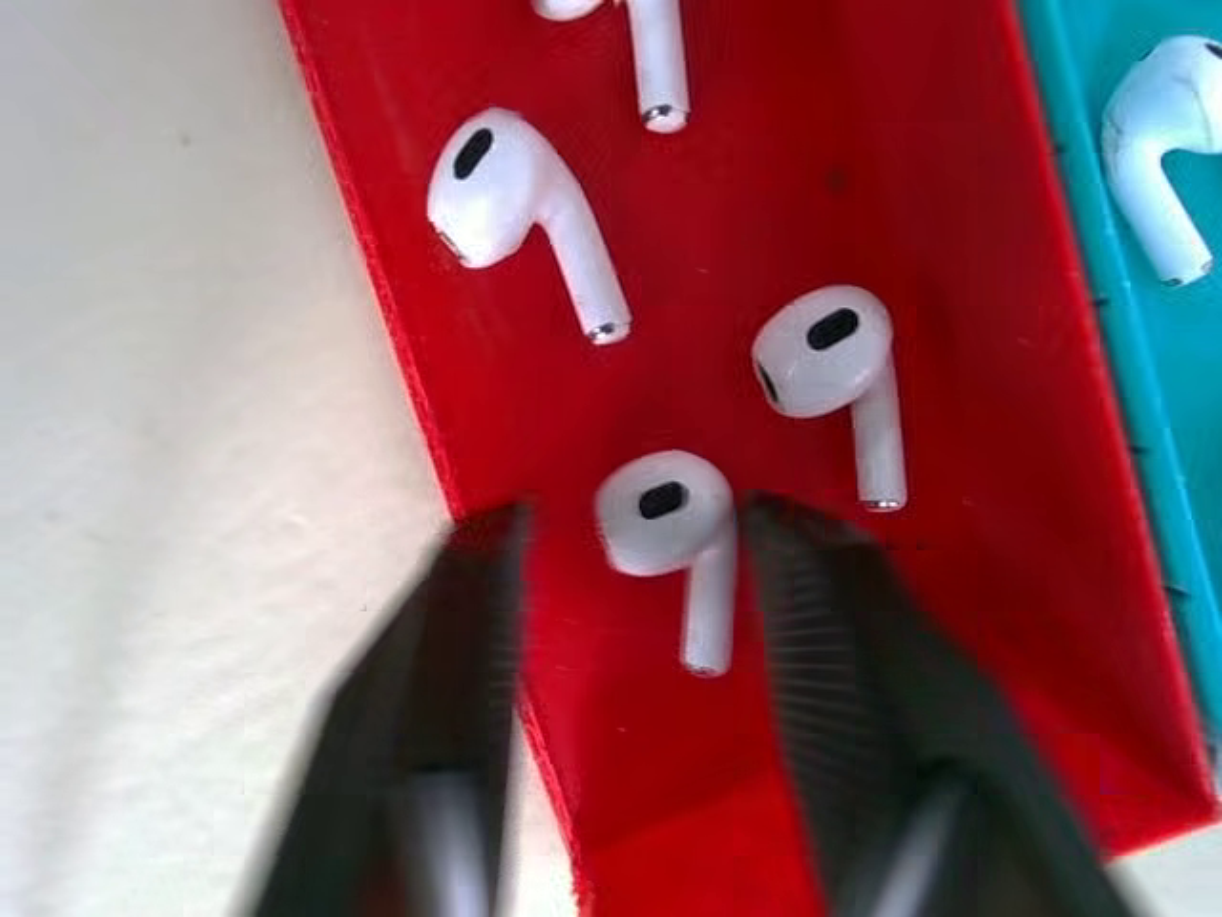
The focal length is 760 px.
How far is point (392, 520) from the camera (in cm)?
13.3
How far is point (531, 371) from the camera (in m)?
0.121
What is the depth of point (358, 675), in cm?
7.0
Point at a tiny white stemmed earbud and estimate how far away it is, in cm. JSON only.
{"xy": [821, 352], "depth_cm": 10.7}
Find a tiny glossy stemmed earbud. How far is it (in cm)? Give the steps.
Pixel: (663, 511)
Opposite edges: (610, 563), (736, 563)
Apparent span = 736 − 610 = 126 px
Real span ≈ 1.9 cm
Depth = focal length × real span / apparent span = 760 × 1.9 / 126 = 11.5 cm
